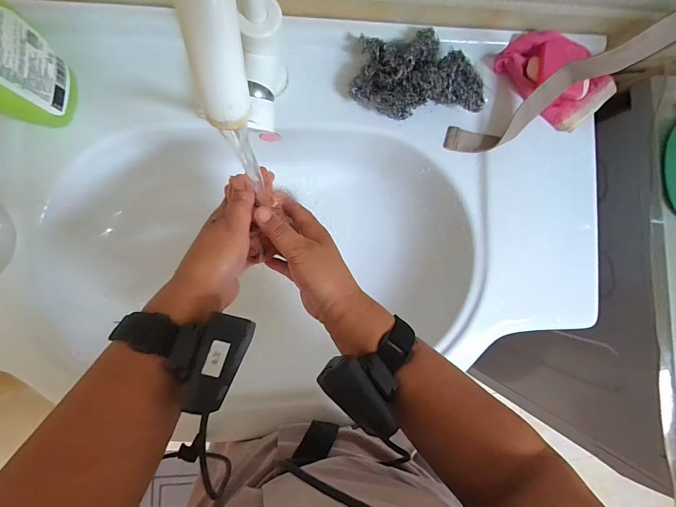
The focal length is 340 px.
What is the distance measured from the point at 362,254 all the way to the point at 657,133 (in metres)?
0.442

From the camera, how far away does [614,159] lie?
53.0cm

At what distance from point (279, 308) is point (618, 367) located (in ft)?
1.801

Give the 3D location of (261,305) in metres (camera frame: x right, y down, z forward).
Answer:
(-0.106, 0.071, 0.465)

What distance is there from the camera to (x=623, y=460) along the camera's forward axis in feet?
1.800

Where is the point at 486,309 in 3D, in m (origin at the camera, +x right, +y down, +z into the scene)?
(0.201, 0.075, 0.453)

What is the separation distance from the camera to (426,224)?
0.484 m

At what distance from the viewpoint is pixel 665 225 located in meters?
0.458

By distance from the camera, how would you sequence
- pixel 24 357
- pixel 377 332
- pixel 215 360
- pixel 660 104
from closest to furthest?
pixel 215 360 < pixel 377 332 < pixel 24 357 < pixel 660 104

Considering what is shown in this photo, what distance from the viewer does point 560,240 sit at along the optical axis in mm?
457

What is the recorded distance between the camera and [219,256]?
28.5cm

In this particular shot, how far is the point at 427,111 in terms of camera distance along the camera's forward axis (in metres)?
0.449

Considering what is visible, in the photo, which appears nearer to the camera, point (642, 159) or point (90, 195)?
point (90, 195)

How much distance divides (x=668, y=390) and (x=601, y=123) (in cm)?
41.7

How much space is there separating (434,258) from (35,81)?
1.621 ft

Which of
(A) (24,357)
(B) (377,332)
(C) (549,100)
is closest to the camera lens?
(B) (377,332)

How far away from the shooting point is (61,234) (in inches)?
15.45

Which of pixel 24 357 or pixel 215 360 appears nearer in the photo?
pixel 215 360

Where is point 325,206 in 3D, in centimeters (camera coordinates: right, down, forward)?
(-2.1, -7.8, 55.0)

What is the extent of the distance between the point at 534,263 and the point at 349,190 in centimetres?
29.0

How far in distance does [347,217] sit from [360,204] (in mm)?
32

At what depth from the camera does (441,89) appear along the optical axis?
15.92 inches

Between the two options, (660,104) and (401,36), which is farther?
(660,104)
